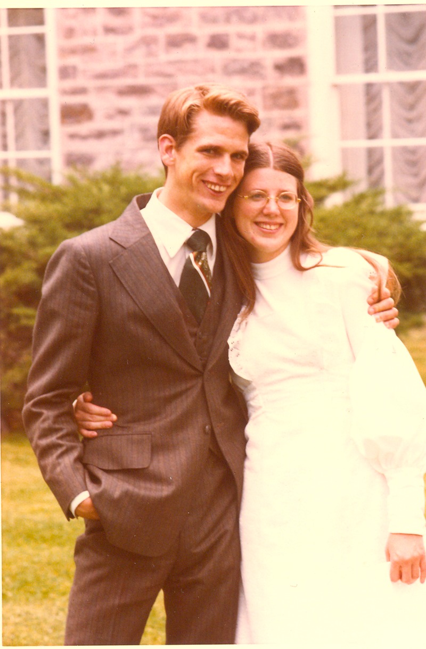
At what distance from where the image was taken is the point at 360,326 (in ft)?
8.20

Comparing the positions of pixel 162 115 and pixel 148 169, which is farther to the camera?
pixel 148 169

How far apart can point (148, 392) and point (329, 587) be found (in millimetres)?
863

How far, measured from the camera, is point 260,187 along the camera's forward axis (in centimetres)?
264

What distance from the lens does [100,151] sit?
19.9 ft

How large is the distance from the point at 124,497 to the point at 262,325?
741 millimetres

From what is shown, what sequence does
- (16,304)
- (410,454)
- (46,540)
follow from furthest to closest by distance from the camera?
(16,304) → (46,540) → (410,454)

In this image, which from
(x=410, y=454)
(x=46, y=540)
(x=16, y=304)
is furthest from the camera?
(x=16, y=304)

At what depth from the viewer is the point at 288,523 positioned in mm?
2465

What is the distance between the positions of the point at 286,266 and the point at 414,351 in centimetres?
328

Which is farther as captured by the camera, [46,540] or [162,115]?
[46,540]

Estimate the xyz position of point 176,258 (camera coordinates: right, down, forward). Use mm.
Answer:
(-125, -227, 2576)

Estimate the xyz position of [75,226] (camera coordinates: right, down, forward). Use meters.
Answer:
(-0.98, -0.70, 5.35)

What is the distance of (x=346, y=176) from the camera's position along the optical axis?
5727mm

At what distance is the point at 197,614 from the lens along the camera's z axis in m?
2.51

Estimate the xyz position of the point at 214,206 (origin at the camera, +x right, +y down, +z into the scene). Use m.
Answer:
(0.00, -0.40, 2.56)

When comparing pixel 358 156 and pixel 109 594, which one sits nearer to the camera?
pixel 109 594

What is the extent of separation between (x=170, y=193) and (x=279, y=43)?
3.68 metres

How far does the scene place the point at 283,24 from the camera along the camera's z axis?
585cm

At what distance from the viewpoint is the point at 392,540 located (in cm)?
238

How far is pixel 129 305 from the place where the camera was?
8.00 ft

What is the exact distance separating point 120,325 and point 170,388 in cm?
26

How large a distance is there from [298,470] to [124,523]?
0.59m
